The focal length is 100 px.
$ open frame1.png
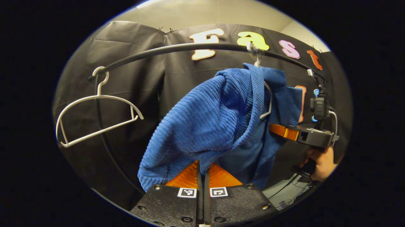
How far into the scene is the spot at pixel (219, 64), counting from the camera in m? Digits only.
0.540
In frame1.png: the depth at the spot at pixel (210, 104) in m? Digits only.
0.101
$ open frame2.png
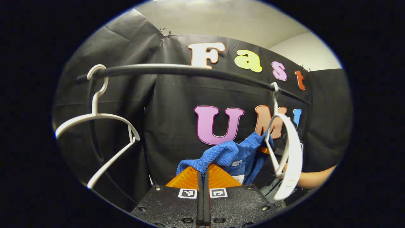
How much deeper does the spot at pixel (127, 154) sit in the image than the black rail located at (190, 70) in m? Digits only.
0.277
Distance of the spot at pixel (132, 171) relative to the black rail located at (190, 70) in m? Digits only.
0.707
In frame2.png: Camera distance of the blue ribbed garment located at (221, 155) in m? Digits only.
0.134
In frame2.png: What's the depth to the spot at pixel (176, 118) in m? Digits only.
0.606
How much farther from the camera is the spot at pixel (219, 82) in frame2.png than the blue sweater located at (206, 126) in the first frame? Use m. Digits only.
0.498
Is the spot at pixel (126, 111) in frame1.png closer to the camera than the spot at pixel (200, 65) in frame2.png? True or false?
true
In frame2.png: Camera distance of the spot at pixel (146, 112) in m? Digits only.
0.565
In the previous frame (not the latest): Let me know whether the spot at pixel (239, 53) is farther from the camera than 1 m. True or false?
false
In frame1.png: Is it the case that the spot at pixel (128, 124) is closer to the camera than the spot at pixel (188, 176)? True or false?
false
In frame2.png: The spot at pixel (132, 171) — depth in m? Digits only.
0.434
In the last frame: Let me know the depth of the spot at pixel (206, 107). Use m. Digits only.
0.622
